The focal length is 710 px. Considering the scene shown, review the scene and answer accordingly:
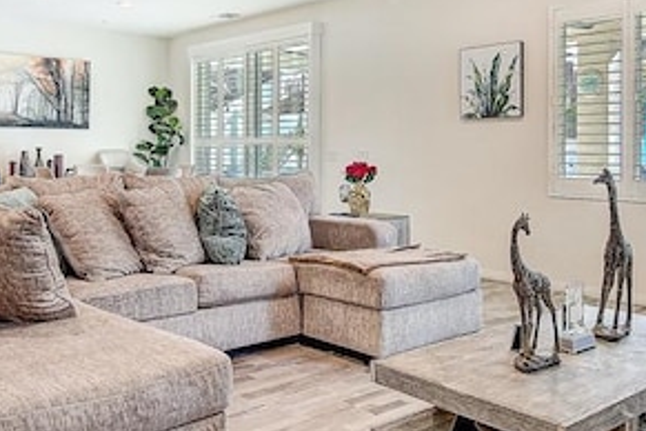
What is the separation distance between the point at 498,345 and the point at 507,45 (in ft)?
12.8

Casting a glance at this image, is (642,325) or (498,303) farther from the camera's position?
(498,303)

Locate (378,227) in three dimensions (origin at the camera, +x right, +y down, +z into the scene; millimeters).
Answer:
(337, 68, 4409)

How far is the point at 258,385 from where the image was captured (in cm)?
337

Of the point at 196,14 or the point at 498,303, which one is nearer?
the point at 498,303

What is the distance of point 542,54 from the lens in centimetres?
547

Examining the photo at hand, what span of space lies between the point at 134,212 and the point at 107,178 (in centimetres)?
37

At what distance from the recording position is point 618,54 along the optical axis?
16.6 ft

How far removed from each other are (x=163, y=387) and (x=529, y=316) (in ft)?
3.57

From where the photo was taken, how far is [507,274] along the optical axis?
5904mm

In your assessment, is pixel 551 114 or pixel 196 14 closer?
pixel 551 114

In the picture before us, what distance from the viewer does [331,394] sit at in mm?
3252

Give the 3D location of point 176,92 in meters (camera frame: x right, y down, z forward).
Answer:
(-1.96, -1.66, 9.37)

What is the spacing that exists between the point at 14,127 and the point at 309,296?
5.63m

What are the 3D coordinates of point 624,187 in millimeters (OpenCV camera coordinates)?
(2120, -205, 5090)

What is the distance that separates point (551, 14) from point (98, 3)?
4.53 meters

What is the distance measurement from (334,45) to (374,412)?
488 centimetres

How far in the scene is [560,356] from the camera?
7.22 ft

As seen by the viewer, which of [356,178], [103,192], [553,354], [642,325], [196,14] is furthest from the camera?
[196,14]

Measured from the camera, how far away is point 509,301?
16.9 feet

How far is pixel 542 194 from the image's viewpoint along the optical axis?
556 centimetres

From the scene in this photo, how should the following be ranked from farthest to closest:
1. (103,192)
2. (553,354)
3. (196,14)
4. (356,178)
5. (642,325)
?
1. (196,14)
2. (356,178)
3. (103,192)
4. (642,325)
5. (553,354)

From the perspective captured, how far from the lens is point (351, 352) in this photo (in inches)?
151
